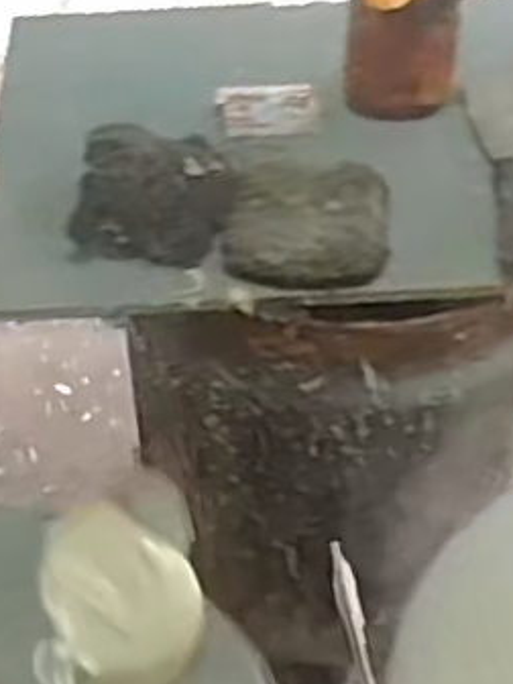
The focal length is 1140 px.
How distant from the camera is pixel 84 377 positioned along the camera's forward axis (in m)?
1.90

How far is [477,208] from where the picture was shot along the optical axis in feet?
2.59

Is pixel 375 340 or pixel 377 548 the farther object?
pixel 377 548

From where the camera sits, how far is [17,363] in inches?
76.02

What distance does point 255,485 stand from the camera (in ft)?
2.97

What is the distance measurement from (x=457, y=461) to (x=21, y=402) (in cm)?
113.6

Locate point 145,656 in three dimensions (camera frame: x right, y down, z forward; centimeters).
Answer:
(-5.9, 16.7, 60.0)

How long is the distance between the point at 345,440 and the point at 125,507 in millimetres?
268

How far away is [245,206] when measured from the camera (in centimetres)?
79.1

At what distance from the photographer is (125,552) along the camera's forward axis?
592mm

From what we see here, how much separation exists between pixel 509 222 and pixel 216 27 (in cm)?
31.0

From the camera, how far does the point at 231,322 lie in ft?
2.54

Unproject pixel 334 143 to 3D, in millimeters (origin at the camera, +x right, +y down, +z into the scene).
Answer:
(57, -146, 839)

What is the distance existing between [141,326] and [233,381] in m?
0.10

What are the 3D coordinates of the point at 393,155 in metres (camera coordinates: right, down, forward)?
(0.099, -0.135, 0.832)

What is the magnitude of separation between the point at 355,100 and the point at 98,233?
0.780ft

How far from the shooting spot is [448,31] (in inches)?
32.32

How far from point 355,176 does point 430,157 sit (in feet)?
0.21

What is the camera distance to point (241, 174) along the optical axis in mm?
803

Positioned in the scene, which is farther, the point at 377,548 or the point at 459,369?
the point at 377,548
